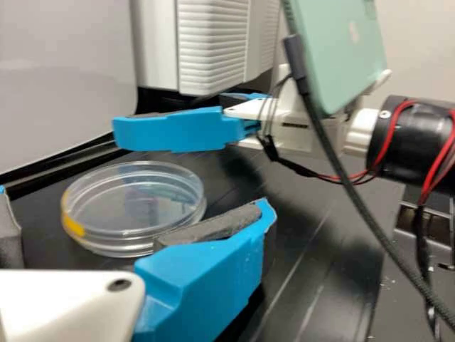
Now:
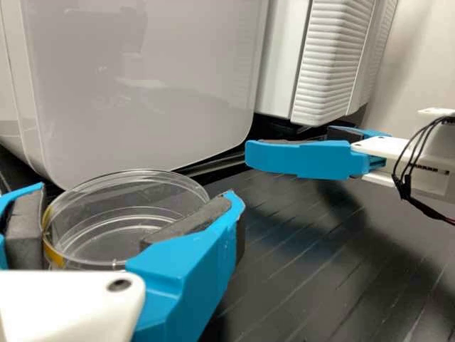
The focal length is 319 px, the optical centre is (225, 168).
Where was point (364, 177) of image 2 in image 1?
[240, 143]
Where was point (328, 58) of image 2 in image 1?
[205, 20]
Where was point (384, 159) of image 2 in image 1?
[259, 122]
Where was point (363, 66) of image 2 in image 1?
[255, 28]
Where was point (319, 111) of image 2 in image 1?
[207, 79]
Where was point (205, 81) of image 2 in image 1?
[55, 55]
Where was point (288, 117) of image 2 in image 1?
[177, 89]
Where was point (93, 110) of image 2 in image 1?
out of view
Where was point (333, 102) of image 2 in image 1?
[222, 69]
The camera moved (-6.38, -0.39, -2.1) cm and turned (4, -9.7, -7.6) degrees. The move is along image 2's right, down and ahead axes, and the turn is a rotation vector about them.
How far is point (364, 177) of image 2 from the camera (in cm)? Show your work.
Same point in image 1: (240, 143)
Lens distortion: small
Corrected for the turn = (240, 143) rotated by (-4, 9.7, 7.6) degrees = (297, 171)
Shift in x = 297 - 364 = -67 px
Pixels from centre = 297 - 225 = 72 px
Depth = (focal length · move right - pixels from centre · move ahead) / shift = (319 · (-6.38) - 72 · (-2.1)) / (-67) = (-2035.22 - (-151.2)) / (-67) = -1884.02 / (-67) = 28.1 cm
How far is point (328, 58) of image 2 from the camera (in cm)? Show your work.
Same point in image 1: (205, 20)
Lens distortion: small
Corrected for the turn = (205, 20) rotated by (-4, 9.7, 7.6) degrees = (277, 47)
Shift in x = 277 - 328 = -51 px
Pixels from centre = 277 - 225 = 52 px
Depth = (focal length · move right - pixels from centre · move ahead) / shift = (319 · (-6.38) - 52 · (-2.1)) / (-51) = (-2035.22 - (-109.2)) / (-51) = -1926.02 / (-51) = 37.8 cm
